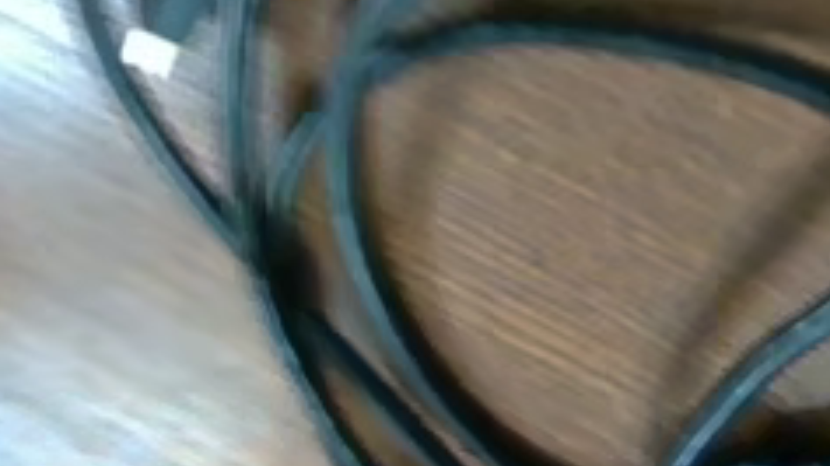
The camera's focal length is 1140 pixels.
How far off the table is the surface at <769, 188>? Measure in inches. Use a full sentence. The surface at <769, 188> is 0.0 inches above the table.
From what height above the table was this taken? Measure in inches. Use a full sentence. The lens's height over the table is 6.4 inches.
